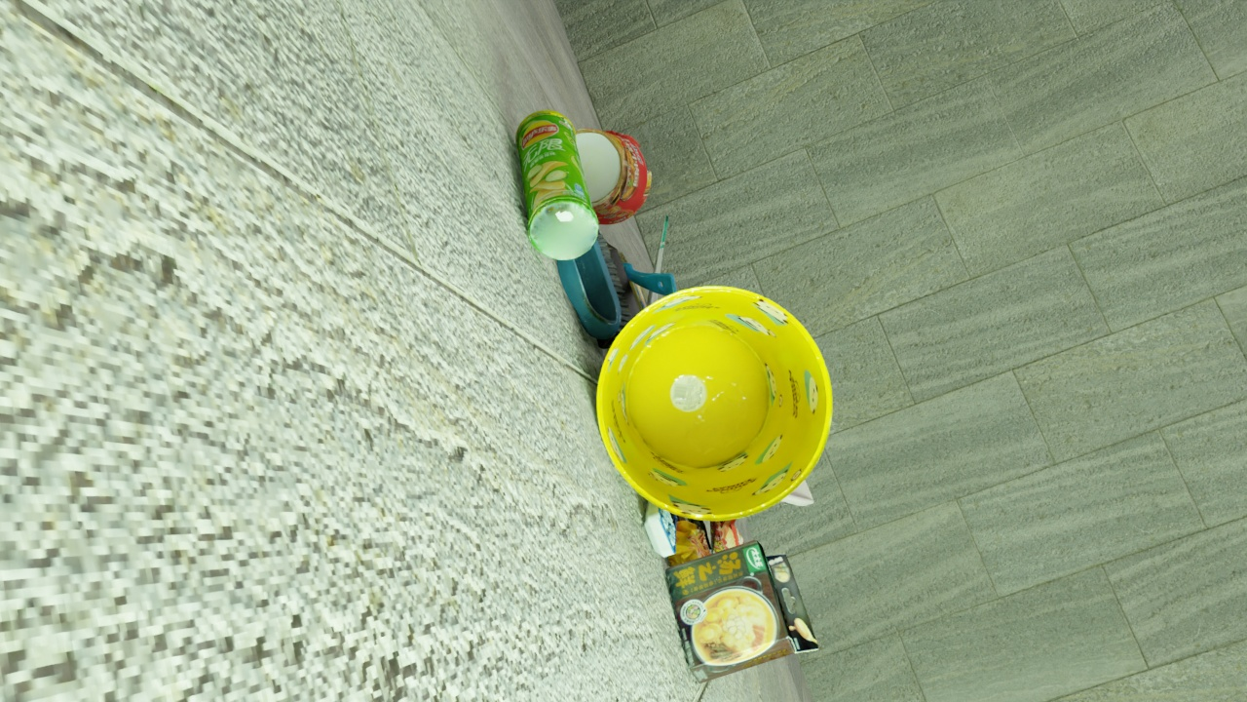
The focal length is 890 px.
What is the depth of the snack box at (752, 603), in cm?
90.7
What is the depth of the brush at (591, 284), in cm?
101.3
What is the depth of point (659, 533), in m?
0.96
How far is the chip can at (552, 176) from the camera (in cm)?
96.4
